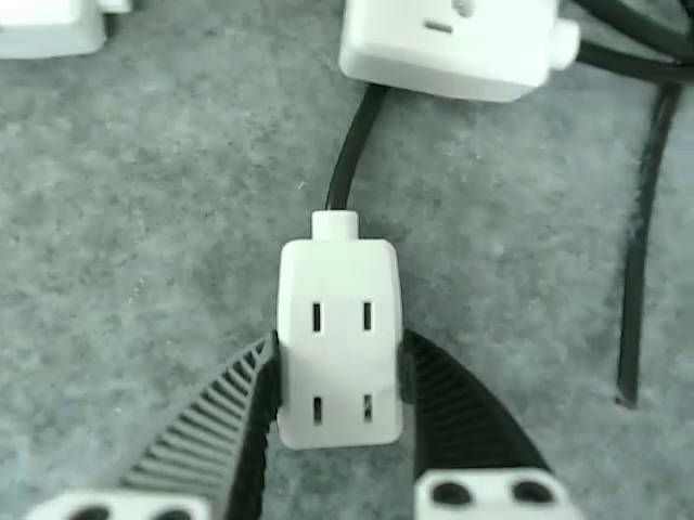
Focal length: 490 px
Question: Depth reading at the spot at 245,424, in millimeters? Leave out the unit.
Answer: 91

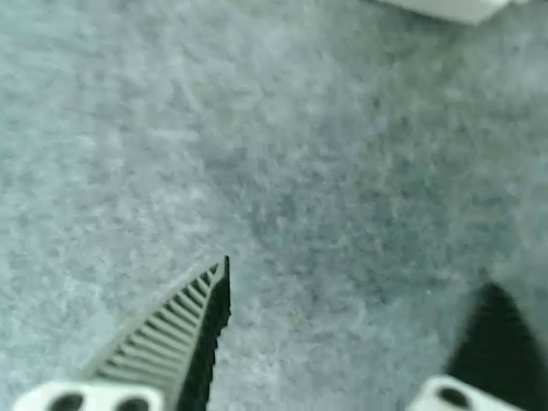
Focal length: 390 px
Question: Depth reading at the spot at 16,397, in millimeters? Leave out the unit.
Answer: 147

